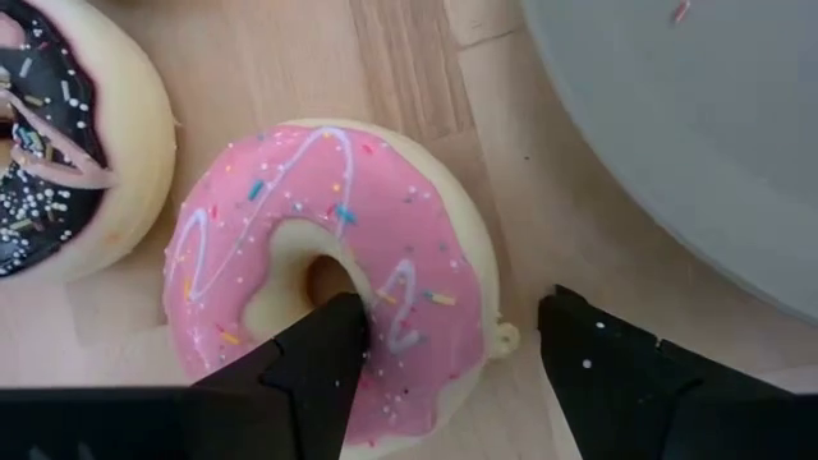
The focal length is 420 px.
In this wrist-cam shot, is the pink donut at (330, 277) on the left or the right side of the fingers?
left

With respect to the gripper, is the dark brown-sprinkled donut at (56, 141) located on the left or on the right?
left

